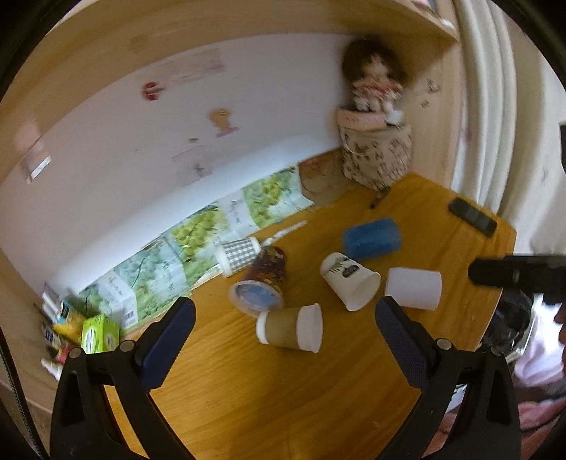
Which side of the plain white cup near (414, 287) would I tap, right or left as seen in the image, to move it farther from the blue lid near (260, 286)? left
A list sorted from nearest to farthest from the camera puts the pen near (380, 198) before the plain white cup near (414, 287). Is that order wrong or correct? wrong
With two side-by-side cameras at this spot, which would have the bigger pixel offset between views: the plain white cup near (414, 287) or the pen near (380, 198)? the plain white cup
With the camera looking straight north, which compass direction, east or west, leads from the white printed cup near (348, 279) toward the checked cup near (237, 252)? west
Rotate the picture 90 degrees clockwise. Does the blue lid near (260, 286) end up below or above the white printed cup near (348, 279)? above
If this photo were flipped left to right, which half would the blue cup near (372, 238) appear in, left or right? left
